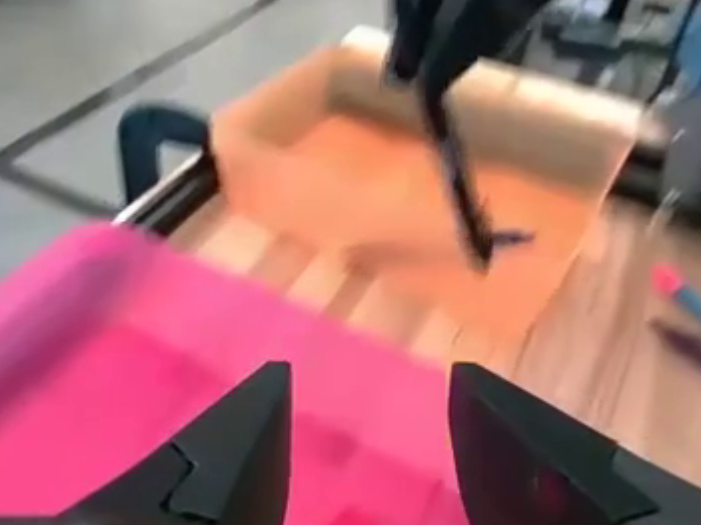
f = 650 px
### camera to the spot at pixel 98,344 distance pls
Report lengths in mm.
361 millimetres.

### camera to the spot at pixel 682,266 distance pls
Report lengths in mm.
473 millimetres.

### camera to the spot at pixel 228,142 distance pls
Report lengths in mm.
434 millimetres.

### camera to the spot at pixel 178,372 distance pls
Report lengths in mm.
353 millimetres.

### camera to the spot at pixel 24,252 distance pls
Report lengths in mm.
1717 millimetres.

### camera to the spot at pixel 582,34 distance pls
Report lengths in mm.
2459 millimetres.

